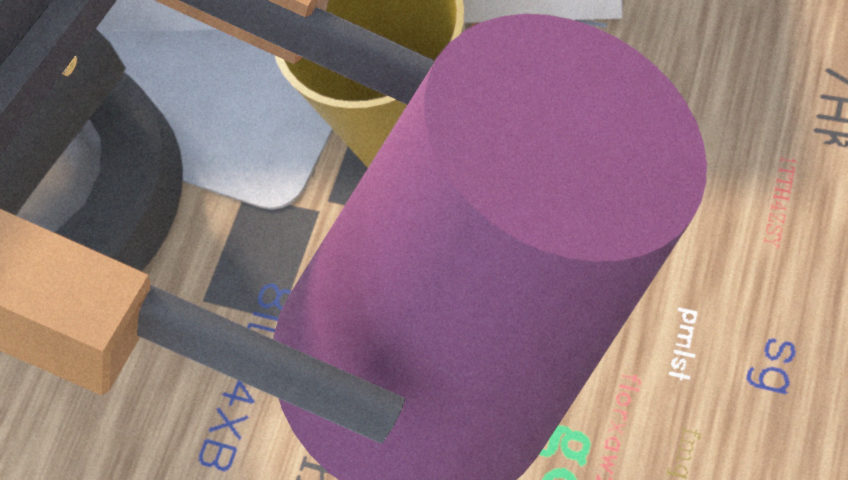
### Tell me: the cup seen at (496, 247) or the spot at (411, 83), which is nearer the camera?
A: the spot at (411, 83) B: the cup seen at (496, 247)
B

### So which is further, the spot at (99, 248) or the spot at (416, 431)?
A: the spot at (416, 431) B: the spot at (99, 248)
B

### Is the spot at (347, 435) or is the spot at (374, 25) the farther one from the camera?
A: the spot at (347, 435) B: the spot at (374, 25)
B

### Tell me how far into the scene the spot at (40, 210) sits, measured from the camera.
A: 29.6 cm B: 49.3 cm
B

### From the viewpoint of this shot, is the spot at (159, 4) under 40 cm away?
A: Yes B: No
B

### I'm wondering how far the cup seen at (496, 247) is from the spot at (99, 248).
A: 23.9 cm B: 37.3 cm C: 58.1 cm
B

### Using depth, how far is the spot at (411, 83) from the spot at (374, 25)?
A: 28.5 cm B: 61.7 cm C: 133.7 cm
A

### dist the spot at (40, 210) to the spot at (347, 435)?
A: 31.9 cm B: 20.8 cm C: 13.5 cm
A

